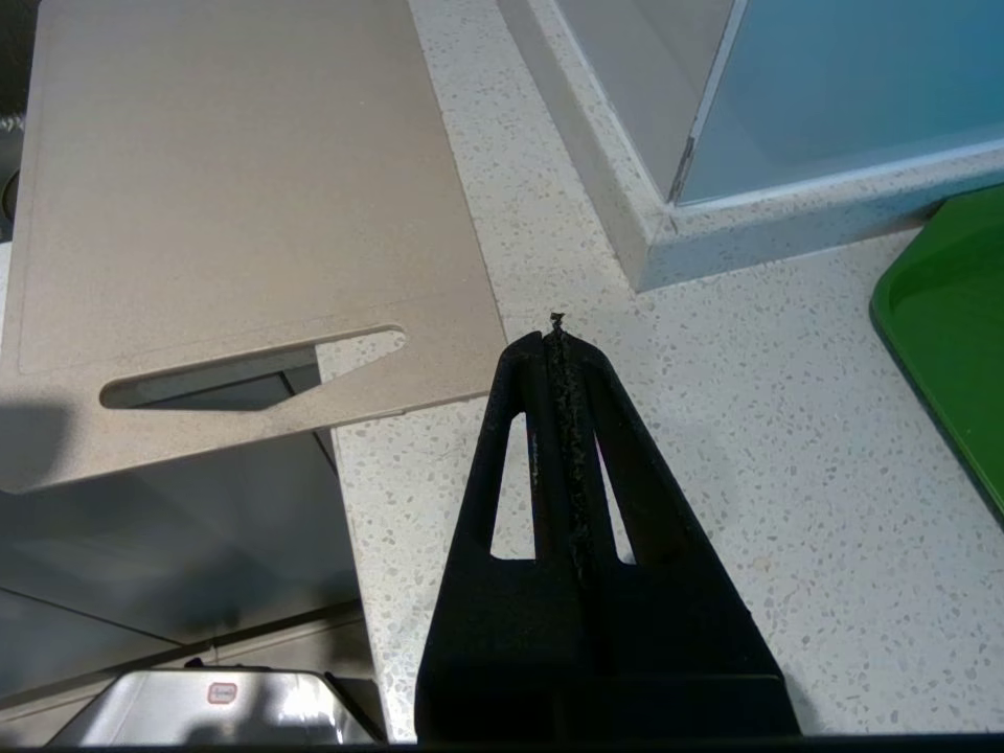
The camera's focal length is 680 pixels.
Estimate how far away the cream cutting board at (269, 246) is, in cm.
39.0
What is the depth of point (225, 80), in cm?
44.7
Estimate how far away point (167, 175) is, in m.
0.409
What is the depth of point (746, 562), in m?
0.305
